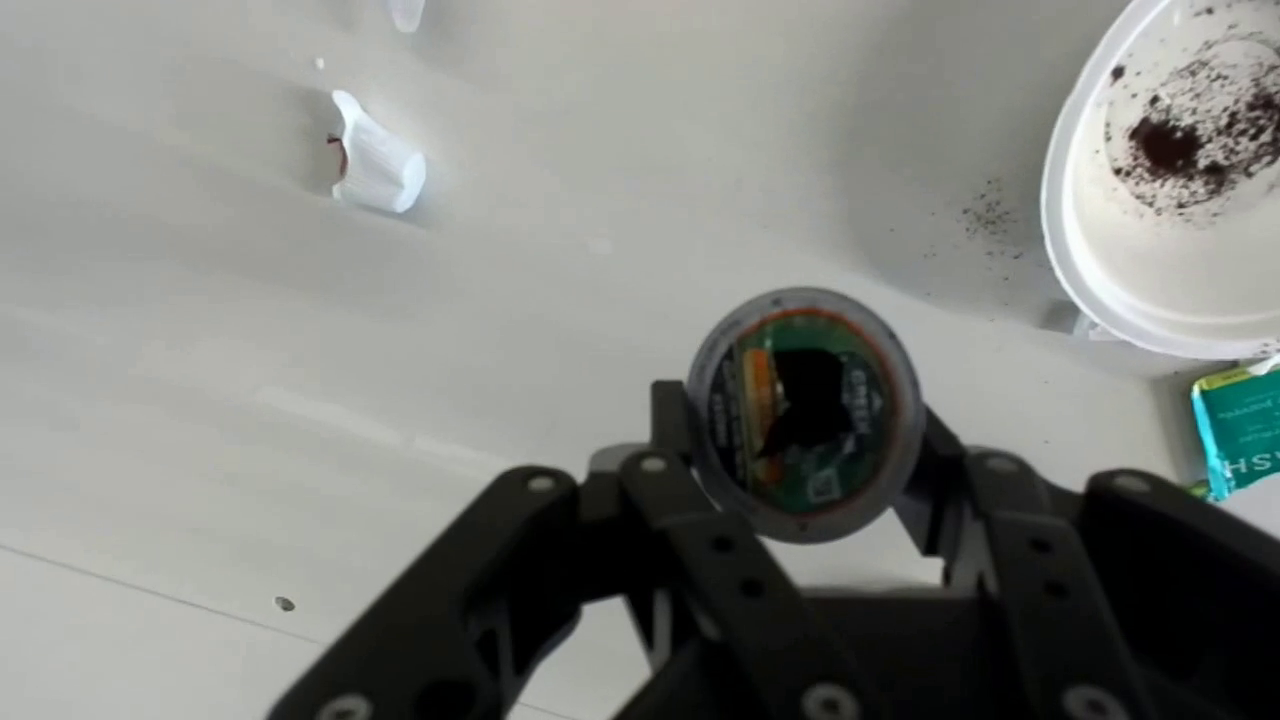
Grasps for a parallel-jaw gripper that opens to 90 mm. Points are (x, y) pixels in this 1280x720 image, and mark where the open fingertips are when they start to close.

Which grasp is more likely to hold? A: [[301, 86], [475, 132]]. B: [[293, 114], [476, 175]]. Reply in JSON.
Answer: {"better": "B", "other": "slips"}

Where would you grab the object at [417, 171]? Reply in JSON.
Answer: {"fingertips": [[320, 134], [448, 162]]}

